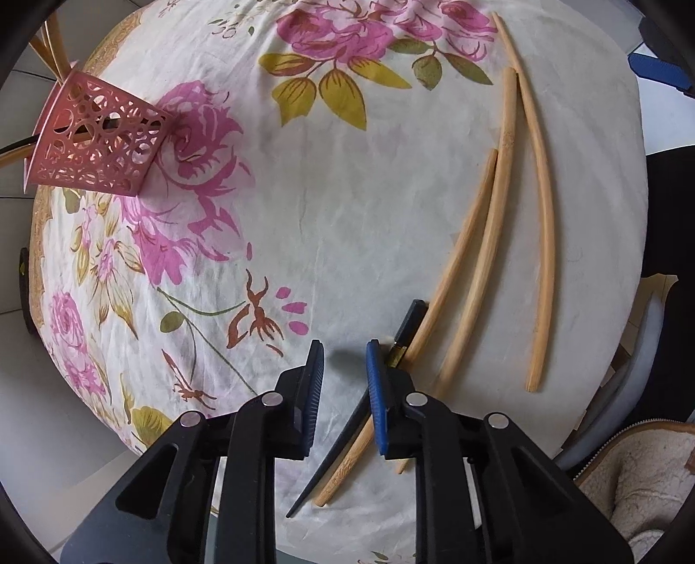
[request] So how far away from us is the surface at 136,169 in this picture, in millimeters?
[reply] 135 mm
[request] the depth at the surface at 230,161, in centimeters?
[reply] 13.3 cm
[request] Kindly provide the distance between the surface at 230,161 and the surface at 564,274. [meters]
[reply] 0.192 m
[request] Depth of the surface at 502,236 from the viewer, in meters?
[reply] 0.110 m
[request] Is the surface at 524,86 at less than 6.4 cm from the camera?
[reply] Nope
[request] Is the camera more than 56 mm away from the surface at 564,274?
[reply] Yep
